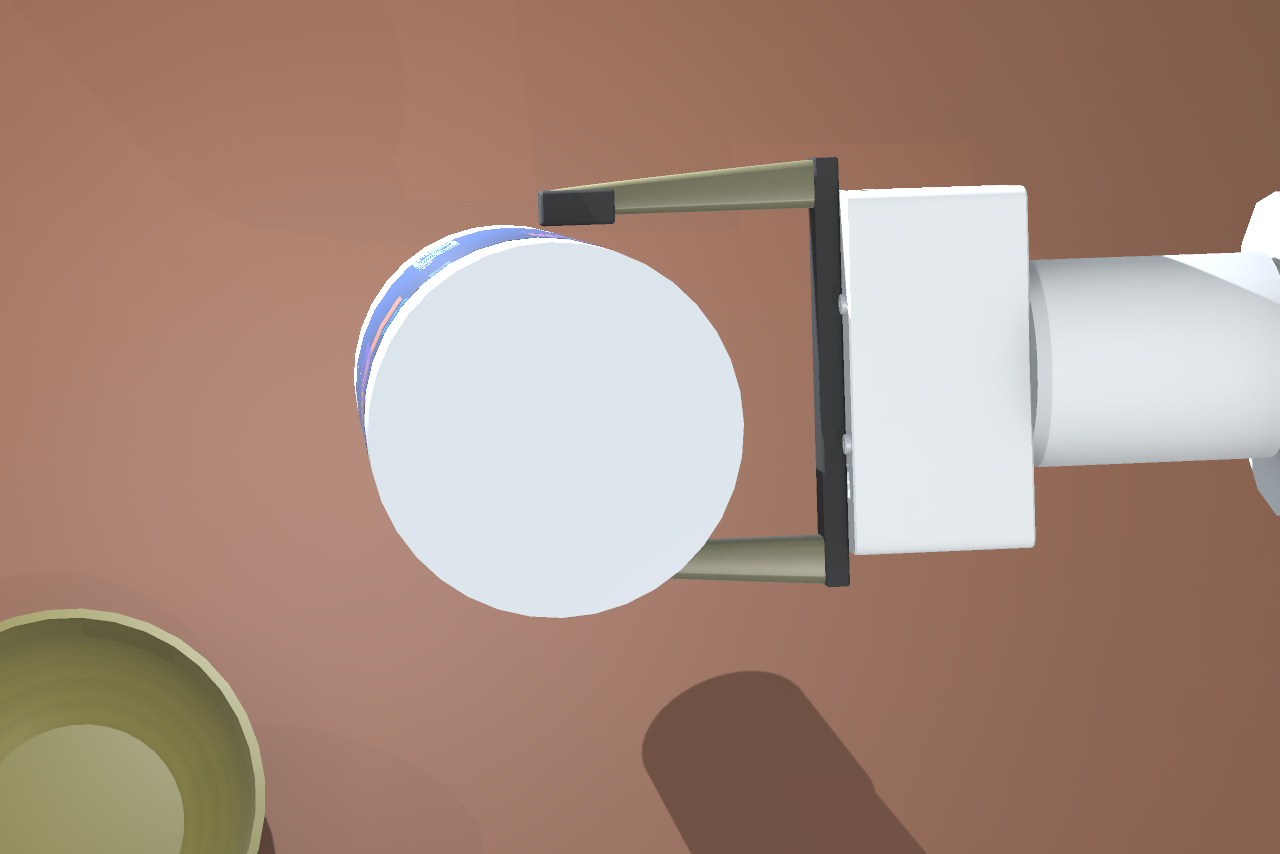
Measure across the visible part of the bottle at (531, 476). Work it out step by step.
Actual size: about 7.6 cm
Edge pixels: (500, 609), (586, 242)
Apparent size = sqrt((586 - 500)^2 + (609 - 242)^2) = 377 px
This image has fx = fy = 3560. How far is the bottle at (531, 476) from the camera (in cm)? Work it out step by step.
Depth = focal length * actual size / apparent size = 3560 * 7.6 / 377 = 71.8 cm
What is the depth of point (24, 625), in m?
1.117
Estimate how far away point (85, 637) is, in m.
1.123
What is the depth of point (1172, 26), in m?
1.214
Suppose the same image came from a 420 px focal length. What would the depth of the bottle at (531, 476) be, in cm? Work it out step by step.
Depth = focal length * actual size / apparent size = 420 * 7.6 / 377 = 8.5 cm
